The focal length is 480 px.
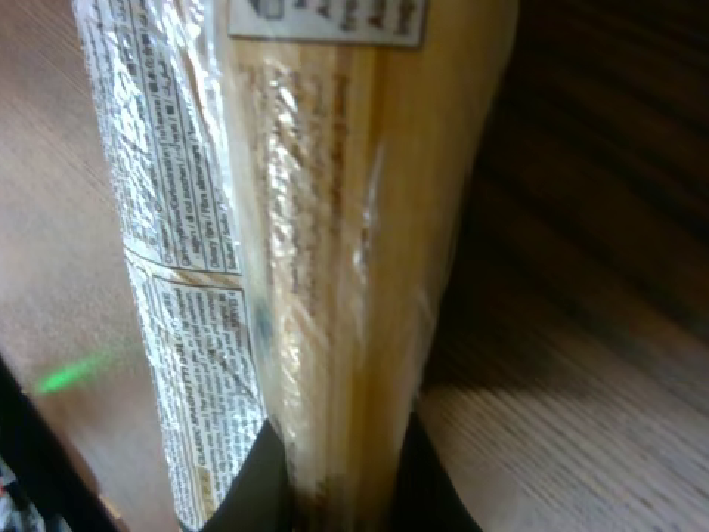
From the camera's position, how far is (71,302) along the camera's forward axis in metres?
0.227

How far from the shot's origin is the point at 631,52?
6.5cm

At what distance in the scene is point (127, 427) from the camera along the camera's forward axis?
0.761 feet

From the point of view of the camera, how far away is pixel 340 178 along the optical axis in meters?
0.054

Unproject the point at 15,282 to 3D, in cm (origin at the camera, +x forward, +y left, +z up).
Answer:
(27.5, 20.0, -1.0)

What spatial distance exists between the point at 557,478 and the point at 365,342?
2.32 inches

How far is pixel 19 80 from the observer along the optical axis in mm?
186

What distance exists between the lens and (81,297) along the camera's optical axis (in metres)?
0.217

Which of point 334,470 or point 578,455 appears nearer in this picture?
point 334,470

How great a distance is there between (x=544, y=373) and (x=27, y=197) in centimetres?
23.6

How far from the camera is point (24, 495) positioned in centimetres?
31.7

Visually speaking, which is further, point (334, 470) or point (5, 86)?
point (5, 86)

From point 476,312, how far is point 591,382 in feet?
0.074

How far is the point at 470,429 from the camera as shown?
10.2cm

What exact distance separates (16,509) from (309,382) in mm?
380

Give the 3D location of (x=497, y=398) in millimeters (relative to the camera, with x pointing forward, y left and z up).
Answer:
(96, -28, -26)

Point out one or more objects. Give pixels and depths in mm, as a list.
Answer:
- packet [318,222]: 56 mm

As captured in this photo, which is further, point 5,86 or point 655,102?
point 5,86
